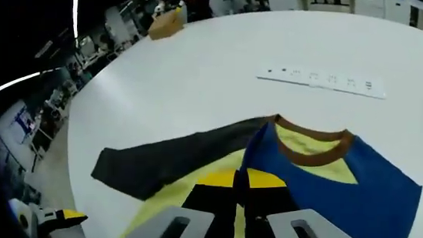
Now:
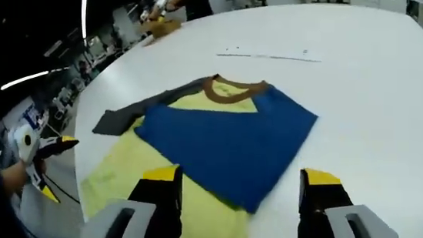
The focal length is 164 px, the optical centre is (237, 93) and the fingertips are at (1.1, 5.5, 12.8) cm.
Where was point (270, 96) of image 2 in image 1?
[360, 154]
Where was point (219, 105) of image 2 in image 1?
[302, 169]
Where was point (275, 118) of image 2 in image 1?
[378, 191]
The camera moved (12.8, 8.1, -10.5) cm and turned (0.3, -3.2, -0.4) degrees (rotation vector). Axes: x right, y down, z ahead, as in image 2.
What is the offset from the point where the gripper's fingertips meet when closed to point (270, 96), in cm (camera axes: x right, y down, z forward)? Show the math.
In image 1: (360, 154)
Lens distortion: too large to triangulate
Depth by eye ≈ 26.3 cm
Right of the camera = (x - centre x) · depth / focal length = (270 - 237) · 26.3 / 164 = 5.3 cm
Down from the camera = (y - centre y) · depth / focal length = (96 - 93) · 26.3 / 164 = 0.5 cm
Offset = (right, down, depth) - fingertips = (5.3, 0.5, 26.3) - (1.1, 5.5, 12.8) = (4.2, -5.0, 13.5) cm
Between the fingers? no
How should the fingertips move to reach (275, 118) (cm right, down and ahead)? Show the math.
In image 1: (378, 191)
Lens distortion: too large to triangulate
Depth by eye ≈ 22.6 cm
Right of the camera ≈ 5.4 cm
Down from the camera ≈ 3.5 cm
Offset = (right, down, depth) - fingertips = (5.4, 3.5, 22.6) - (1.1, 5.5, 12.8) = (4.3, -2.0, 9.8) cm
Between the fingers? no
